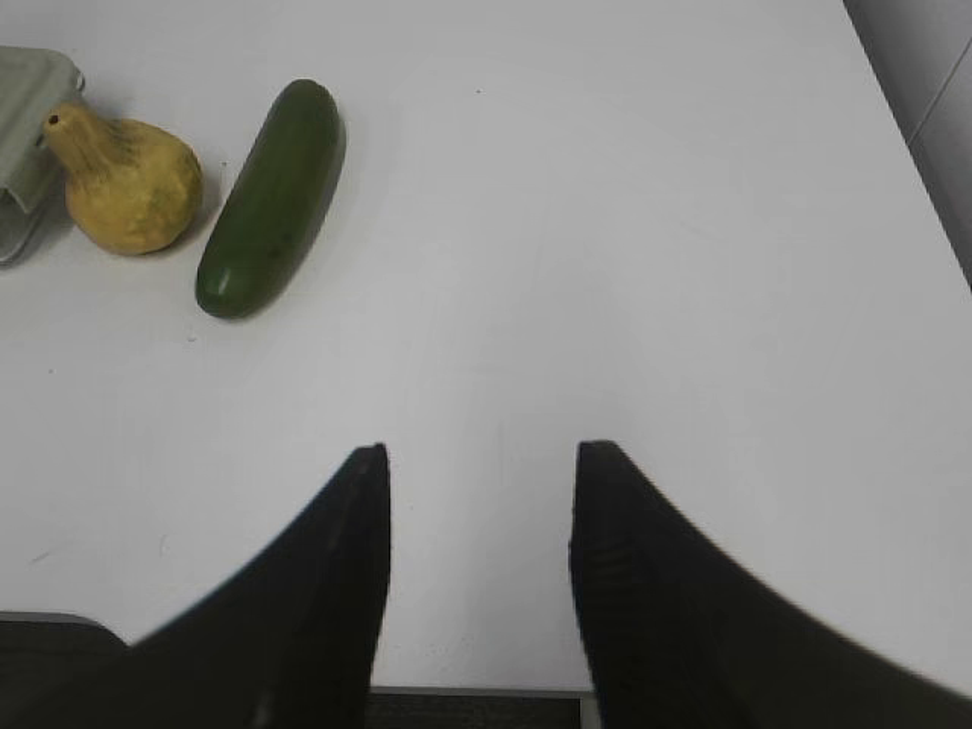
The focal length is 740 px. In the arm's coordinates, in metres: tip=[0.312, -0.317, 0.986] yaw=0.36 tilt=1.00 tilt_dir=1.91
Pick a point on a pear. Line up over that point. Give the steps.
Pear: pixel (132, 178)
Where the gripper would land: (455, 694)
Error right in the image ≈ -0.172 m
Error up in the image ≈ 0.244 m
Image right, in the arm's axes = (cos(yaw), sin(yaw)) = (cos(0.36), sin(0.36)) = (0.936, 0.352)
Image up, in the arm's axes = (-sin(yaw), cos(yaw)) = (-0.352, 0.936)
Move = error right · image right + error up · image up = -0.172 · (0.936, 0.352) + 0.244 · (-0.352, 0.936) = (-0.247, 0.168) m
New position = tip + move = (0.312, -0.317) + (-0.247, 0.168) = (0.065, -0.149) m
Distance to move = √((-0.247)² + 0.168²) = 0.299 m
Lined up before moving (within 0.02 m)? 0.299 ≥ 0.02, so no
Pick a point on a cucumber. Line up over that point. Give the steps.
Cucumber: pixel (272, 195)
Where the gripper would land: (455, 694)
Error right in the image ≈ -0.104 m
Error up in the image ≈ 0.251 m
Image right, in the arm's axes = (cos(yaw), sin(yaw)) = (cos(0.36), sin(0.36)) = (0.936, 0.352)
Image up, in the arm's axes = (-sin(yaw), cos(yaw)) = (-0.352, 0.936)
Move = error right · image right + error up · image up = -0.104 · (0.936, 0.352) + 0.251 · (-0.352, 0.936) = (-0.186, 0.198) m
New position = tip + move = (0.312, -0.317) + (-0.186, 0.198) = (0.126, -0.119) m
Distance to move = √((-0.186)² + 0.198²) = 0.272 m
Lined up before moving (within 0.02 m)? 0.272 ≥ 0.02, so no
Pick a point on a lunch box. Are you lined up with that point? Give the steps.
Lunch box: pixel (23, 107)
Where the gripper would land: (455, 694)
Error right in the image ≈ -0.242 m
Error up in the image ≈ 0.293 m
Image right, in the arm's axes = (cos(yaw), sin(yaw)) = (cos(0.36), sin(0.36)) = (0.936, 0.352)
Image up, in the arm's axes = (-sin(yaw), cos(yaw)) = (-0.352, 0.936)
Move = error right · image right + error up · image up = -0.242 · (0.936, 0.352) + 0.293 · (-0.352, 0.936) = (-0.330, 0.189) m
New position = tip + move = (0.312, -0.317) + (-0.330, 0.189) = (-0.018, -0.128) m
Distance to move = √((-0.330)² + 0.189²) = 0.380 m
Lined up (within 0.02 m)? 0.380 ≥ 0.02, so no
